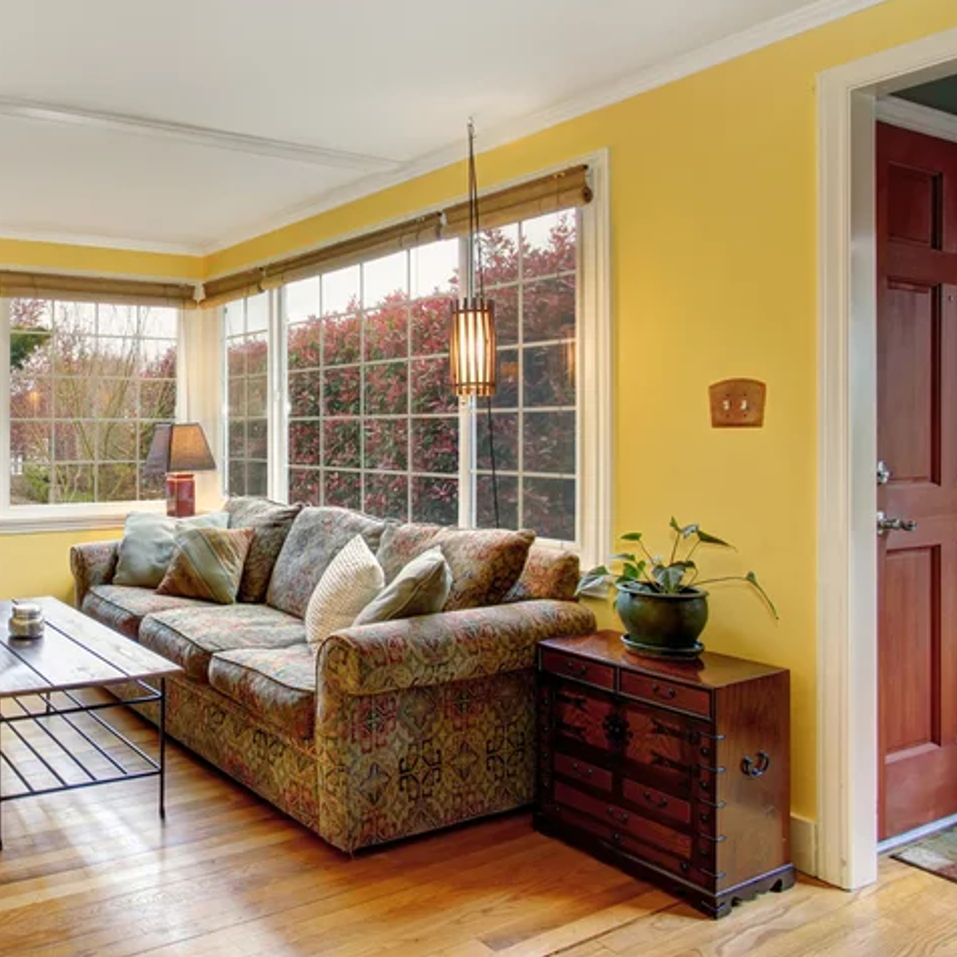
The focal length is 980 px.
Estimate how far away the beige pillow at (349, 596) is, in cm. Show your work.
Edges: (374, 554), (304, 635)
True size ≈ 38.3 cm
Apparent size = √((374 − 304)² + (635 − 554)²) = 107 px
Distance = focal length × true size / apparent size = 980 × 38.3 / 107 = 350.8 cm
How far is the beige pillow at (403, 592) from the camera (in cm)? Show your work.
Edges: (437, 546), (360, 625)
True size ≈ 34.8 cm
Apparent size = √((437 − 360)² + (625 − 546)²) = 110 px
Distance = focal length × true size / apparent size = 980 × 34.8 / 110 = 310.0 cm
